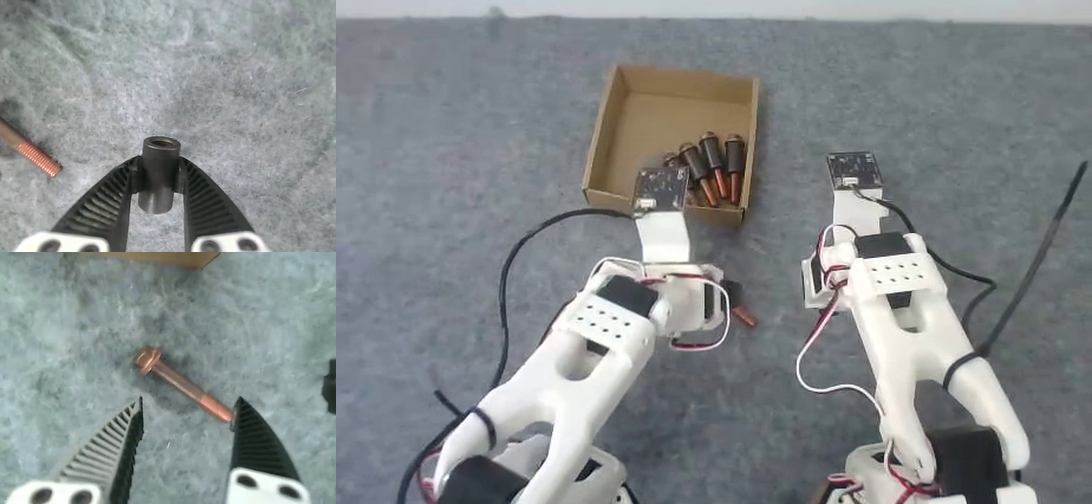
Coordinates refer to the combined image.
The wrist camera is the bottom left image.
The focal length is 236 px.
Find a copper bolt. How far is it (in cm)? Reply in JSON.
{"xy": [178, 383], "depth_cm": 13.3}
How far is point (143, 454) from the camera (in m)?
0.141
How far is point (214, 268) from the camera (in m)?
0.132
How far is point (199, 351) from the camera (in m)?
0.138
